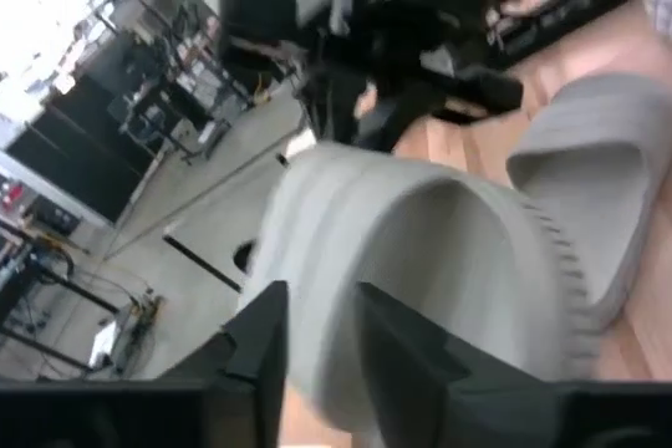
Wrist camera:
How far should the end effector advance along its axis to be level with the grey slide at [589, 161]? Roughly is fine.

9 inches along the approach axis.

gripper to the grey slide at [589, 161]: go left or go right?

Right, I think.

